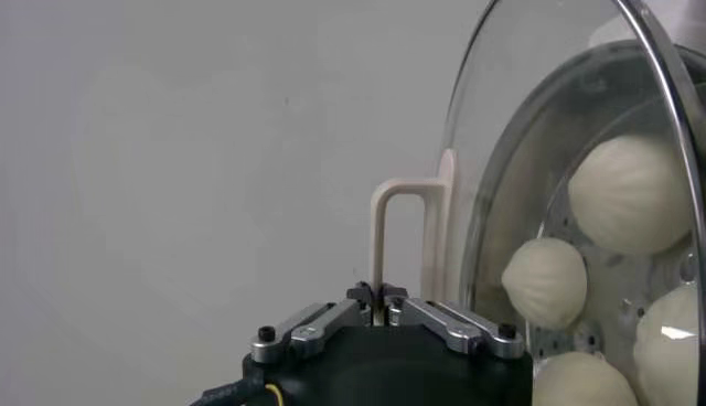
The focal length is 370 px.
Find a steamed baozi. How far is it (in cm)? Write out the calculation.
Pixel: (545, 270)
Edge pixels: (518, 311), (578, 252)
Size in the image = sqrt((578 - 518)^2 + (311 - 252)^2) = 84 px
Actual size: about 6.9 cm
Distance from the camera = focal length * actual size / size in the image = 370 * 6.9 / 84 = 30.4 cm
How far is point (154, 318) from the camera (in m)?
0.541
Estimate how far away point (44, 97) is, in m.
0.526
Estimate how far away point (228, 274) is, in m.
0.537
